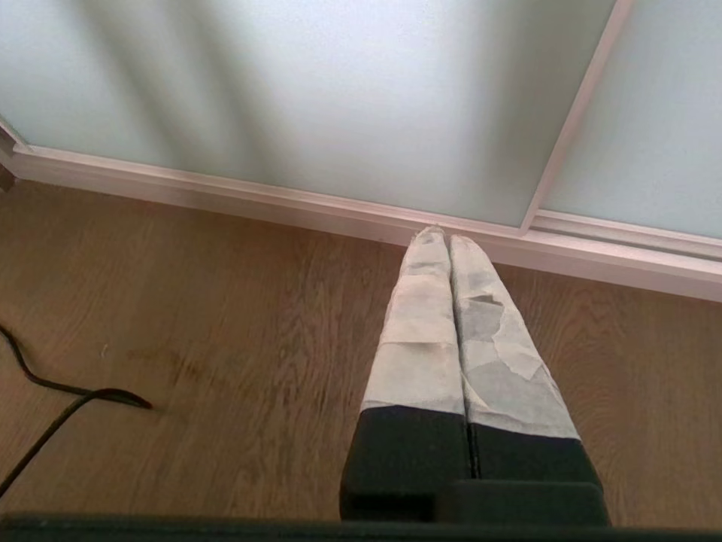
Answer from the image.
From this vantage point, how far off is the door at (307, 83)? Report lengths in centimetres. 54.0
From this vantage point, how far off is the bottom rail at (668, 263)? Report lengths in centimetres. 64.9
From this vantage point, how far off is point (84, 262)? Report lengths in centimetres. 80.3
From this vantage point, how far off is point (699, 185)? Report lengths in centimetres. 52.2
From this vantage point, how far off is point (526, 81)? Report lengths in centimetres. 46.2
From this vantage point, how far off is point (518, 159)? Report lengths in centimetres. 56.3
